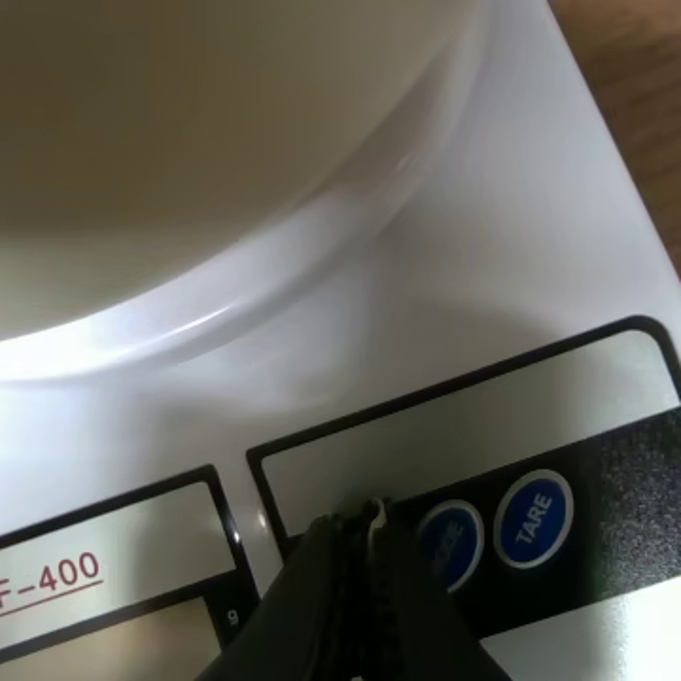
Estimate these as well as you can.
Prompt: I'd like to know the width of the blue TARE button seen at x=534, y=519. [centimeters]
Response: 1.1

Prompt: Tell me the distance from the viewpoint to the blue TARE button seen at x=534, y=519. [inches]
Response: 3.7

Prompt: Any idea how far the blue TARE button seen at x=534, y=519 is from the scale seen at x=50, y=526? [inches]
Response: 3.0

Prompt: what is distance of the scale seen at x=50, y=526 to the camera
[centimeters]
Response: 9.9

